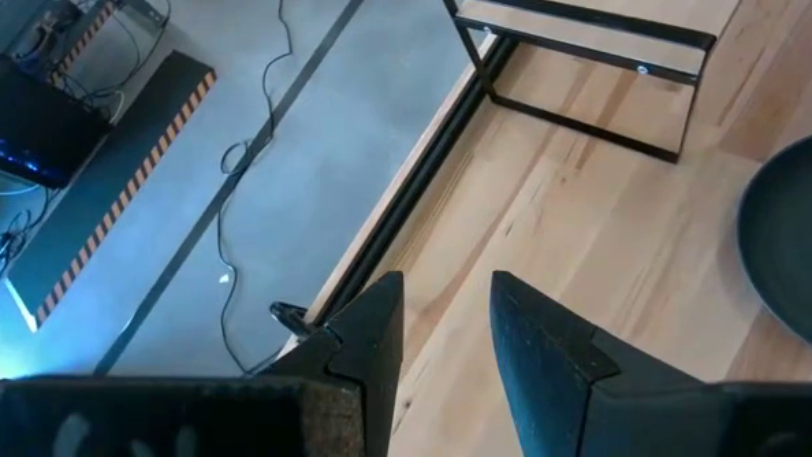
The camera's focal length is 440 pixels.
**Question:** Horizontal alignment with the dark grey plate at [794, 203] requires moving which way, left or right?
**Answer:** Right.

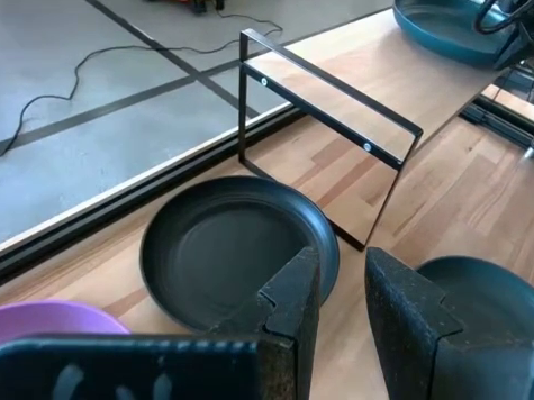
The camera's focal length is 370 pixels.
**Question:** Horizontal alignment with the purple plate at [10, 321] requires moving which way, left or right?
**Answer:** Left.

